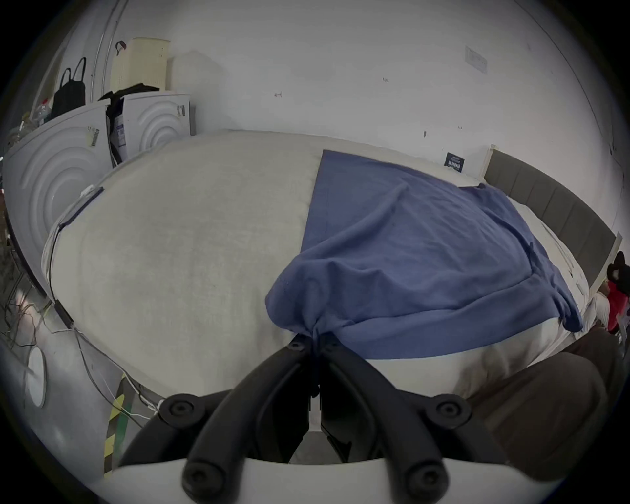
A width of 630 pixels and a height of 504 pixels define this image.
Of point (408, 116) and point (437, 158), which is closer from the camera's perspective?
point (408, 116)

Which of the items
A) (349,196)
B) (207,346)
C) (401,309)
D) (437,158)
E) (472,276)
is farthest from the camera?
(437,158)

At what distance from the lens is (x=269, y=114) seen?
966 millimetres

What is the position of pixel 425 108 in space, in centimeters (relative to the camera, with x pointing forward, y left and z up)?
(84.0, -72.8, 95.0)

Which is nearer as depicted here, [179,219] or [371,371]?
[371,371]

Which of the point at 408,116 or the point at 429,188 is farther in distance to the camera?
the point at 408,116

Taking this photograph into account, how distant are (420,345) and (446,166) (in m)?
1.326

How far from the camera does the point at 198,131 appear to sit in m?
1.015

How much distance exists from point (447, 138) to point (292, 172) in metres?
1.342

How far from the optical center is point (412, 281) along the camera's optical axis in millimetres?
151

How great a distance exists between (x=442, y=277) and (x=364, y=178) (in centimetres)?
22.0

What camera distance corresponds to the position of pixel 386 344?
11.8cm

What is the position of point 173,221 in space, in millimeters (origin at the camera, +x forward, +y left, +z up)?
(176, 166, 36)

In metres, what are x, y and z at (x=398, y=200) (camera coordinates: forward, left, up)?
(0.258, -0.126, 0.080)

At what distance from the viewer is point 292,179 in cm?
28.4

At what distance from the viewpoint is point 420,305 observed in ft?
0.444

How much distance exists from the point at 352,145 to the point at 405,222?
25.22 inches

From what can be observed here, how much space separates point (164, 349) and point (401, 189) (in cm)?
35.8

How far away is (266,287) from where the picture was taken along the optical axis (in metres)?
0.132

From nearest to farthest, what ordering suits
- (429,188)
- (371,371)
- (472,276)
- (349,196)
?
1. (371,371)
2. (472,276)
3. (349,196)
4. (429,188)

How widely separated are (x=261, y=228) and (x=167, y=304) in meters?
0.111

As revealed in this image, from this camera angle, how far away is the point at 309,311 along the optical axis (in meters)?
0.114

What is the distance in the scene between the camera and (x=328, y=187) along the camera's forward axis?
0.264m
